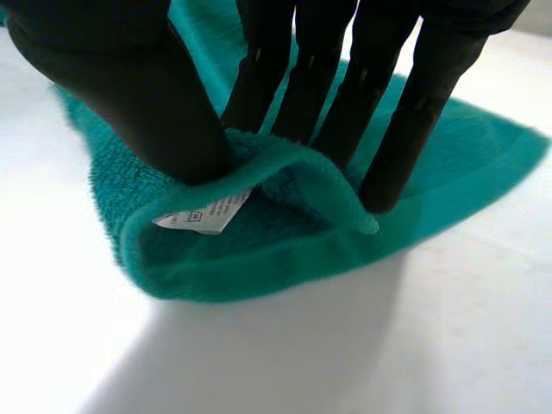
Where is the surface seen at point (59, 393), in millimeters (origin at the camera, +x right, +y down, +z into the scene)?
(-60, 53, 94)

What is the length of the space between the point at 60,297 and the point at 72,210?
4.2 centimetres

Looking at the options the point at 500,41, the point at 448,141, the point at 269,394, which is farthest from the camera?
the point at 500,41

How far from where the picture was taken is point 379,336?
11.7cm

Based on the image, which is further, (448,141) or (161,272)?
(448,141)

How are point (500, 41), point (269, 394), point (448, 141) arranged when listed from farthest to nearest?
point (500, 41) → point (448, 141) → point (269, 394)

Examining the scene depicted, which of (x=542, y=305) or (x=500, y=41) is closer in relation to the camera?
(x=542, y=305)

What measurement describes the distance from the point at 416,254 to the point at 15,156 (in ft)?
0.631

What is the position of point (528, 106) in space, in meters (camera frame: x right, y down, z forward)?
(0.216, -0.083, 0.285)

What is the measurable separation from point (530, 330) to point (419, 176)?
3.45 inches

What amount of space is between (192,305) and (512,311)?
12.2 cm

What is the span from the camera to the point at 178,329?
0.110m

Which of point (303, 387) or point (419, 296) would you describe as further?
point (419, 296)

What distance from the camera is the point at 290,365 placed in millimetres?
106

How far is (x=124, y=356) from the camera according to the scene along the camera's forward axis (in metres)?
0.103

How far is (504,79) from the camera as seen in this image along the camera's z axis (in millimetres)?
329

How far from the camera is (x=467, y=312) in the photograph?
12.9 cm

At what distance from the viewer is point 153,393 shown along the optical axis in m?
0.097

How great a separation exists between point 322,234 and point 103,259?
8.5 cm

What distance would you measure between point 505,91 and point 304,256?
0.938 feet

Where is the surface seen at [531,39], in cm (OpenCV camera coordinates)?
(37.4, -23.9, 48.7)

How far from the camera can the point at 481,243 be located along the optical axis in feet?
0.518

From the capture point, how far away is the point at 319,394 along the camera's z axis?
0.101 m
